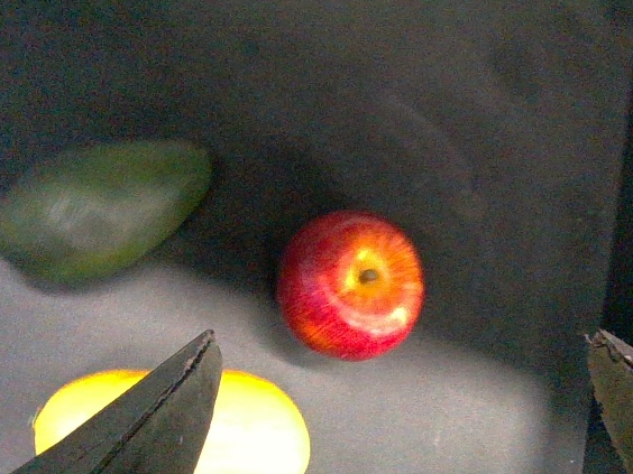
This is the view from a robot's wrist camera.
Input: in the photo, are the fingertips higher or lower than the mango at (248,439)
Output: Higher
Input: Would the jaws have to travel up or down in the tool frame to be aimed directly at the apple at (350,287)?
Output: Down
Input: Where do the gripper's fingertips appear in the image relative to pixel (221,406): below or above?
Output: Above
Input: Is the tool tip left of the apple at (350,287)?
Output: No
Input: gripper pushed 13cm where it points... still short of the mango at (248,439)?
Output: No
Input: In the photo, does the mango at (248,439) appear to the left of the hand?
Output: Yes
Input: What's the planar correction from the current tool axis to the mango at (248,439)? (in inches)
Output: Left: 2.3in; down: 4.2in
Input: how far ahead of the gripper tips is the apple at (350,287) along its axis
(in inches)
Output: 4.0in
